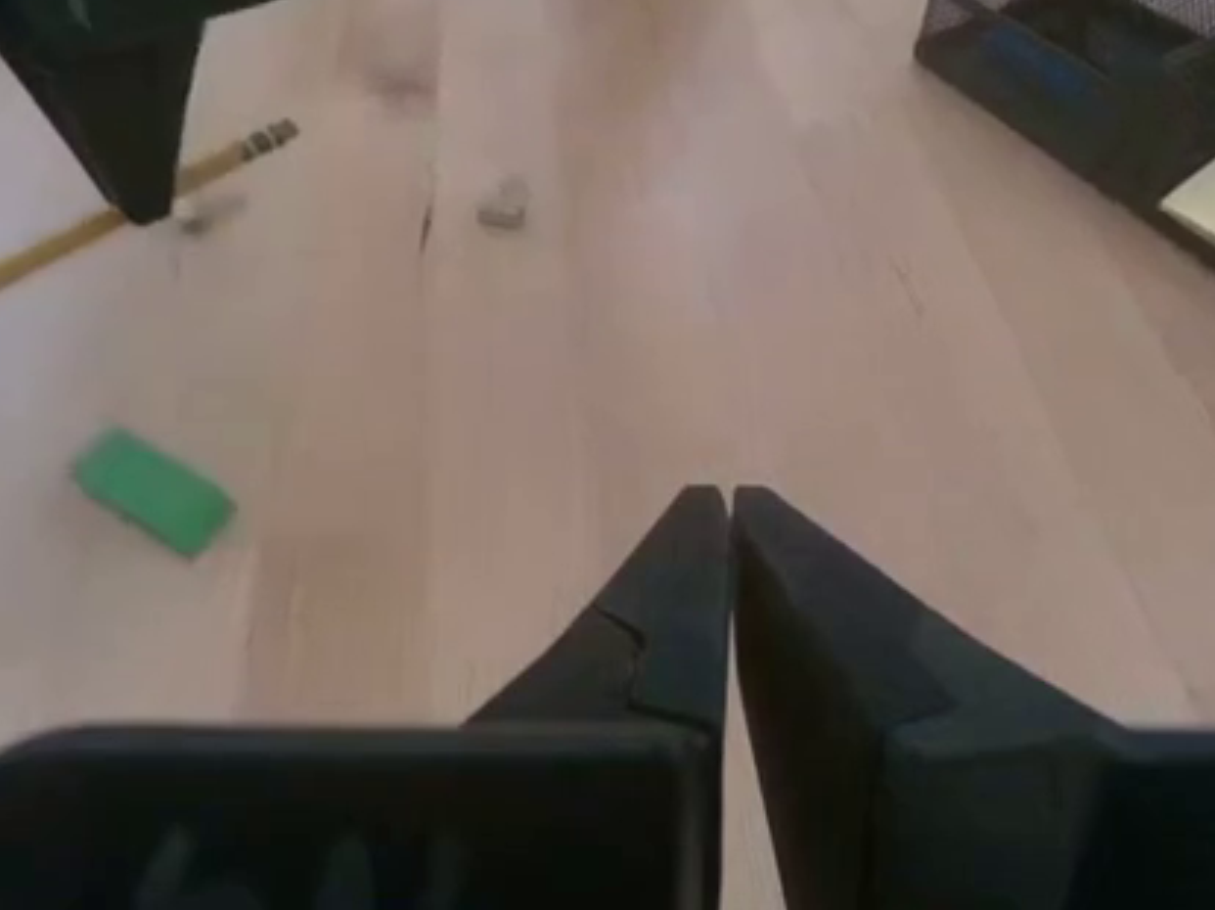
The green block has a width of 20 mm.
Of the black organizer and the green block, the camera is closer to the green block.
